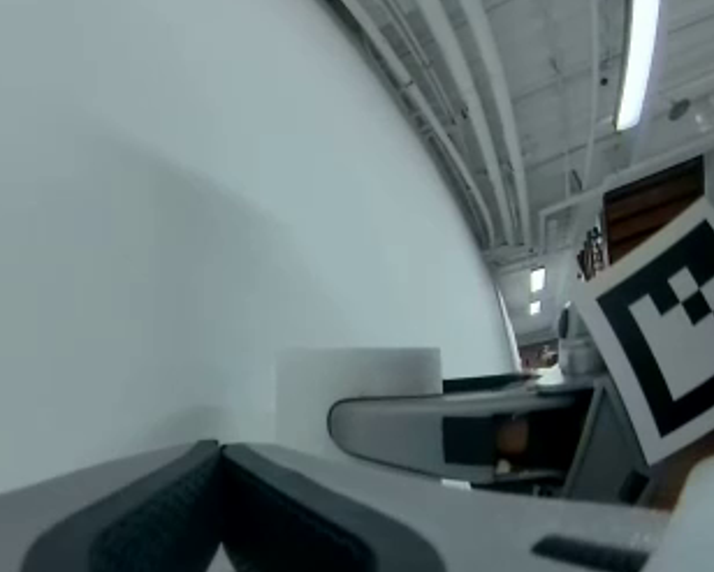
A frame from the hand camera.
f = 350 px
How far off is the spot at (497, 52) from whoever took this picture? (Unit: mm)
1416 mm
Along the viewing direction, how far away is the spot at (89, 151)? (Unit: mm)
145 mm
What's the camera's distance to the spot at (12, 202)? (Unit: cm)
10.2 cm
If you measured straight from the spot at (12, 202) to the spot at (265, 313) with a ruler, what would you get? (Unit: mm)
189 mm
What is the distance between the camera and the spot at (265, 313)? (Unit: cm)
26.2 cm
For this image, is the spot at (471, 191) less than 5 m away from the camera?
Yes
